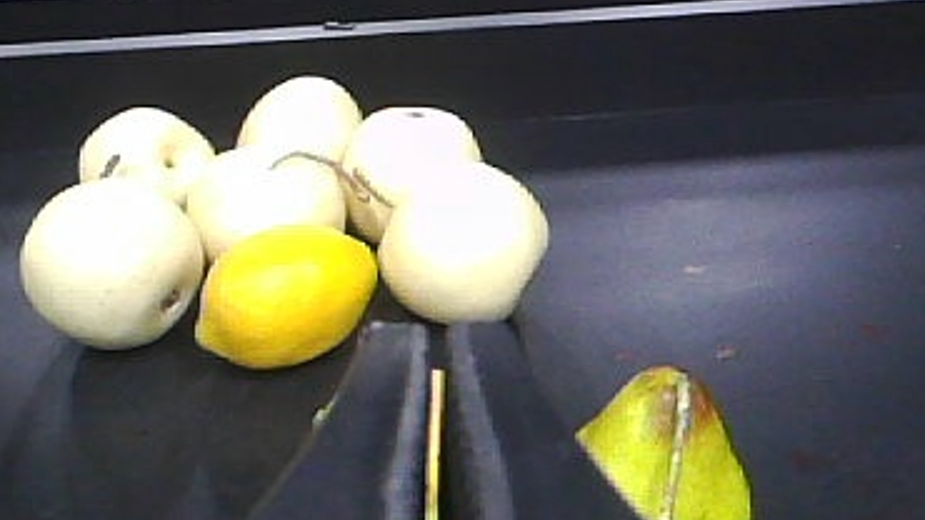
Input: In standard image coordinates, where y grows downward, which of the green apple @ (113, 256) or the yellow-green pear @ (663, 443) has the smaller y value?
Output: The green apple.
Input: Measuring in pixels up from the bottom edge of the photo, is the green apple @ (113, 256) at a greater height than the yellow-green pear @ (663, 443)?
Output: Yes.
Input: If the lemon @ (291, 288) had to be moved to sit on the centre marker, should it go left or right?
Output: Right.
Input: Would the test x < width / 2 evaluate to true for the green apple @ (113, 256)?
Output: Yes.
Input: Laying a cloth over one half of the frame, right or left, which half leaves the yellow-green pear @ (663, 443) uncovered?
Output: Left.
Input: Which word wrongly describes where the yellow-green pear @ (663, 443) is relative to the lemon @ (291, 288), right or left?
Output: Left.
